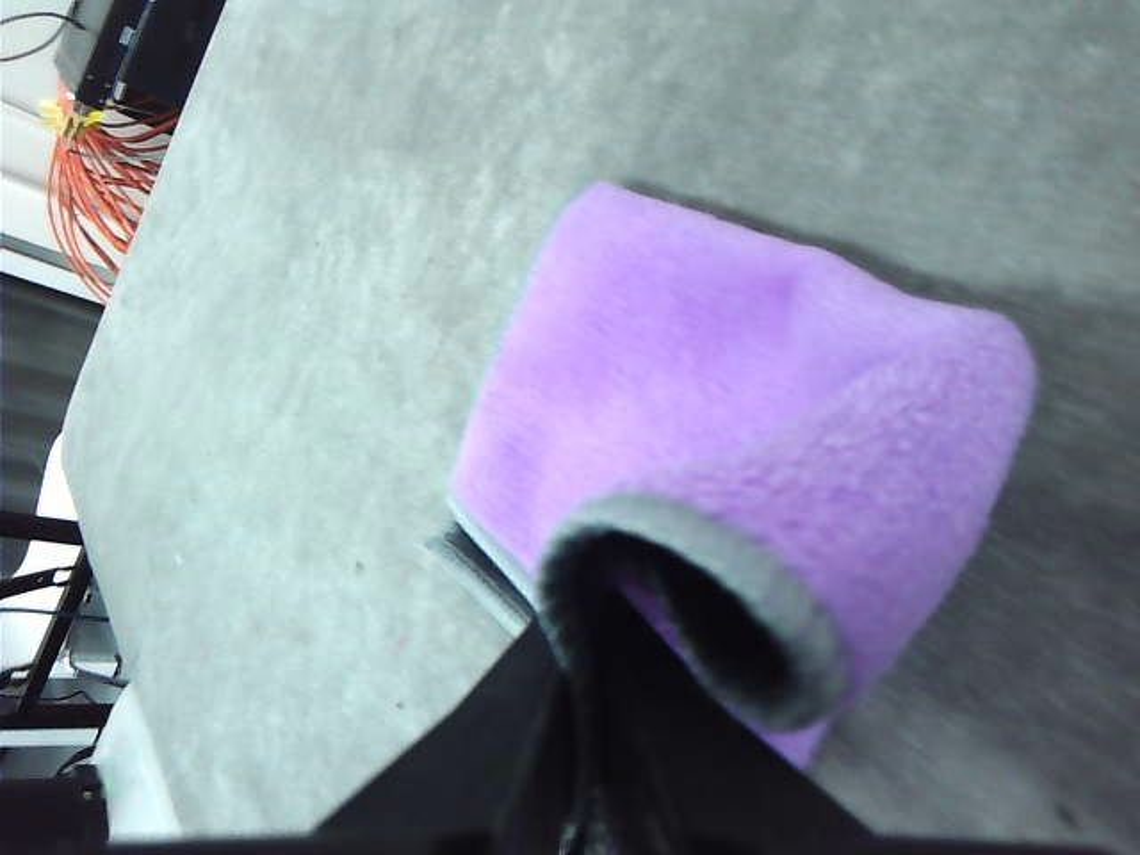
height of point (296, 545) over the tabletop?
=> 0.0 cm
